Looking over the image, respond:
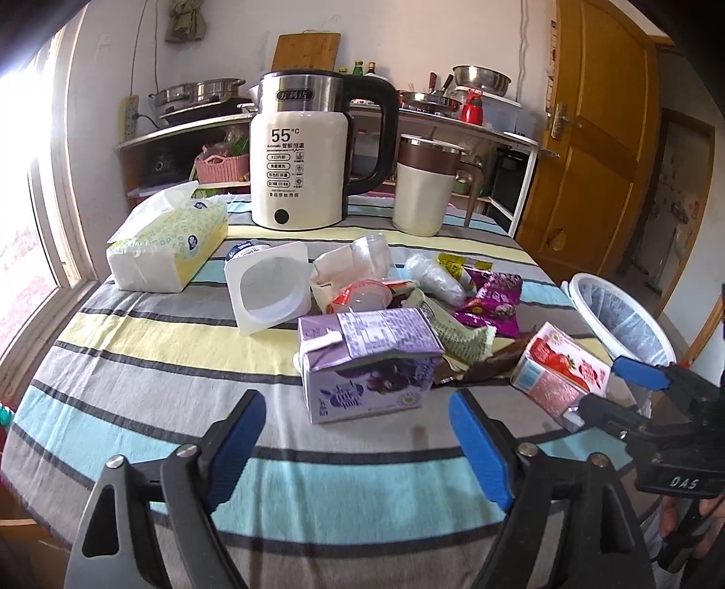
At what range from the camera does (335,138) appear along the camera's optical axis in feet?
0.975

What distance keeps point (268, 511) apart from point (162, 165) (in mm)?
1364

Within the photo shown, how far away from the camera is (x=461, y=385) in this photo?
18.0 cm

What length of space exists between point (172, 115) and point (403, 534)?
1.322 m

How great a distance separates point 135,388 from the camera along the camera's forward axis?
0.144 m

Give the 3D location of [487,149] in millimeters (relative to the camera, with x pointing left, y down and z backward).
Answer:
(-656, -856, -1128)

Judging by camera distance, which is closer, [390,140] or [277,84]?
[277,84]

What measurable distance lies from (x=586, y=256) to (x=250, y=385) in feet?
5.457

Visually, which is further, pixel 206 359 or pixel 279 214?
pixel 279 214

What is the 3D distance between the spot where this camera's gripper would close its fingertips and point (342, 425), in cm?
3.6

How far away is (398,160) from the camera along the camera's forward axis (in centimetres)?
32.8

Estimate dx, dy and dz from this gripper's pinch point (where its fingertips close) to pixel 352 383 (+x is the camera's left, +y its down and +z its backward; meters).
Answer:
(0.003, -0.002, -0.004)

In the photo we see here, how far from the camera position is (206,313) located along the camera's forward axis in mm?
211

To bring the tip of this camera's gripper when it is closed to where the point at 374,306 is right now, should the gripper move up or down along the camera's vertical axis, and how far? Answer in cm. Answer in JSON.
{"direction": "up", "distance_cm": 4.2}

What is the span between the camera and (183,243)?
0.707 ft

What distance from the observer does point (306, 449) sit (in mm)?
137

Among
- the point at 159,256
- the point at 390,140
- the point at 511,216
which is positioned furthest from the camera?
the point at 511,216

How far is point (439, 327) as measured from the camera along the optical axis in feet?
0.640

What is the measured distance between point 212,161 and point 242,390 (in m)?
1.047

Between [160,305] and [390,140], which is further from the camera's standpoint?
[390,140]

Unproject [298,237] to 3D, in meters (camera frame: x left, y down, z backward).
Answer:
(0.076, -0.099, -0.334)

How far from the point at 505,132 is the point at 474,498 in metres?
1.103

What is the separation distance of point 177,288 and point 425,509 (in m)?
0.265

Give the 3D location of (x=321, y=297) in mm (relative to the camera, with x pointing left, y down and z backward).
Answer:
(26, -13, -195)

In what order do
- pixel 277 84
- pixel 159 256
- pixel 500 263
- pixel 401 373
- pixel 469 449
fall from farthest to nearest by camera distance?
pixel 500 263 > pixel 277 84 > pixel 159 256 > pixel 401 373 > pixel 469 449

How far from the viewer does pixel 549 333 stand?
0.588 ft

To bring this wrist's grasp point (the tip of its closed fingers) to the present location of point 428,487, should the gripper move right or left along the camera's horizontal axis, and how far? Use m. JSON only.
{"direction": "right", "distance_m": 0.037}
